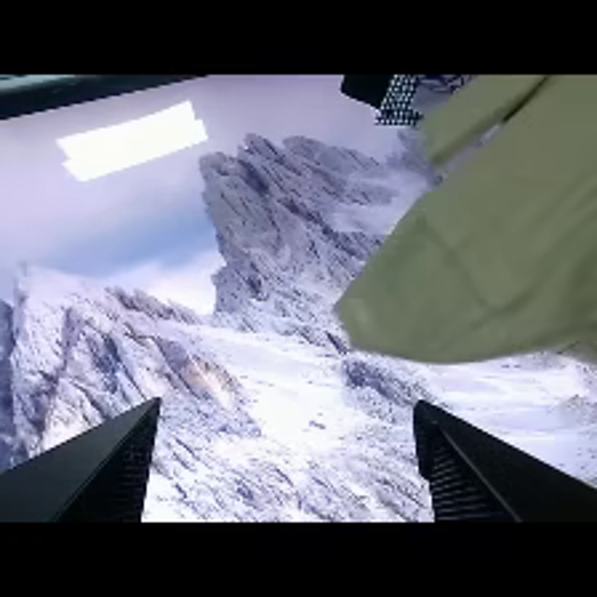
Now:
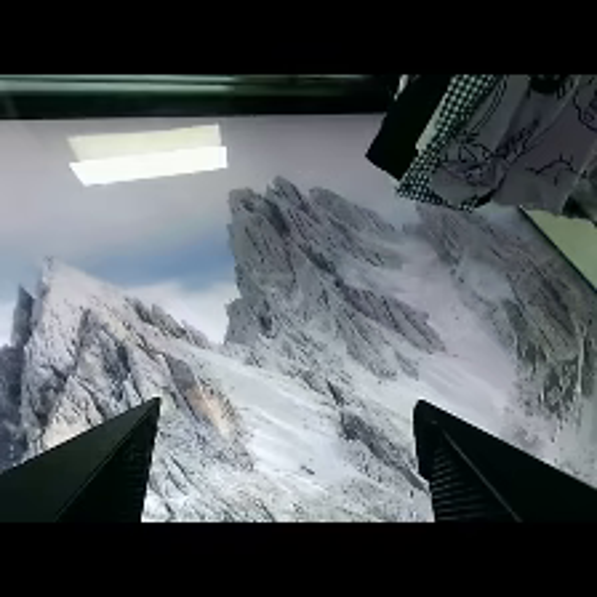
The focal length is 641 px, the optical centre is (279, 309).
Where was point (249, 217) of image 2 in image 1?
[223, 181]
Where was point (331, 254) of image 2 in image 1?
[315, 203]
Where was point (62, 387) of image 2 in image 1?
[54, 390]
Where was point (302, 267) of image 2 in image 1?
[286, 222]
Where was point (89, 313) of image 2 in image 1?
[70, 311]
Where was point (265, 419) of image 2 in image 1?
[267, 383]
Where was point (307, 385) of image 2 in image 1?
[306, 340]
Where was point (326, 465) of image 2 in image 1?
[336, 416]
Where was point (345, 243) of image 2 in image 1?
[328, 189]
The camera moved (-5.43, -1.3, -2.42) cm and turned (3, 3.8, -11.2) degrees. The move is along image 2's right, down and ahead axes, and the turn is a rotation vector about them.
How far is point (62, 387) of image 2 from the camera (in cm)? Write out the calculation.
Same point in image 1: (54, 390)
Lens distortion: small
With the camera's turn undone = (54, 390) rotated by (-3, -3.8, 11.2) degrees = (-12, 376)
Disparity in x = -12 - 62 = -74 px
Pixels from centre = -12 - 279 = -291 px
Depth = (focal length * move right - pixels from centre * move ahead) / disparity = (641 * (-5.43) - (-291) * (-2.42)) / (-74) = (-3480.63 - 704.22) / (-74) = -4184.85 / (-74) = 56.6 cm
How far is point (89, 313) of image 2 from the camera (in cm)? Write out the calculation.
Same point in image 1: (70, 311)
Lens distortion: small
With the camera's turn undone = (70, 311) rotated by (-3, -3.8, 11.2) degrees = (23, 299)
Disparity in x = 23 - 89 = -66 px
Pixels from centre = 23 - 279 = -256 px
Depth = (focal length * move right - pixels from centre * move ahead) / disparity = (641 * (-5.43) - (-256) * (-2.42)) / (-66) = (-3480.63 - 619.52) / (-66) = -4100.15 / (-66) = 62.1 cm
